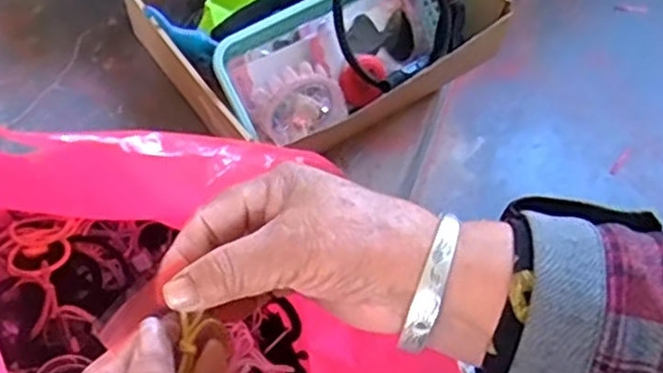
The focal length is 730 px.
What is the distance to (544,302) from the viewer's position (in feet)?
0.935

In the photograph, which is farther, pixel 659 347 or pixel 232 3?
pixel 232 3

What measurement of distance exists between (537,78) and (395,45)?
35.8 cm

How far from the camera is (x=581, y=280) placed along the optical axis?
0.288 meters

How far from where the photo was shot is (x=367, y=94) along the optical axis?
74.4 cm

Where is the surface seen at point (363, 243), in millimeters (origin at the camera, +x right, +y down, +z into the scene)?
(12, 23, 290)

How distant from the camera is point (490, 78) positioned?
1064 millimetres

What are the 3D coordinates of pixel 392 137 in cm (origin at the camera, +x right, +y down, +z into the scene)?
(6.5, -5.2, 78.6)

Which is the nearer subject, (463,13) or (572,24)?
(463,13)

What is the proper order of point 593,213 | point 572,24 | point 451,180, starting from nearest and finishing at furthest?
point 593,213 → point 451,180 → point 572,24

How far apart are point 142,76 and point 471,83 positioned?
18.82 inches

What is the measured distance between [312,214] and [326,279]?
2.7 centimetres

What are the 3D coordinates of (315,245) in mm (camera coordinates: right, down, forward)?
(-7, 23, 289)

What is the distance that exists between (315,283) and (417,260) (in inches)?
1.66

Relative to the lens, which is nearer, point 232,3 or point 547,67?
point 232,3

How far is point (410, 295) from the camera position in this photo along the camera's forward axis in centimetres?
29.5

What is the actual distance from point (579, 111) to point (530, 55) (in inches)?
4.62

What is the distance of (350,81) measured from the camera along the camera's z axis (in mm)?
741

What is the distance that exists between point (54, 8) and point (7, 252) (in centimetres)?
42.0

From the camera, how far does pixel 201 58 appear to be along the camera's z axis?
727mm

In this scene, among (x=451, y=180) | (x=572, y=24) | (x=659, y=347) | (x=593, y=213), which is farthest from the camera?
(x=572, y=24)

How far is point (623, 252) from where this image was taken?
0.297 meters

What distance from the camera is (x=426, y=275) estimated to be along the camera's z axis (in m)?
0.292
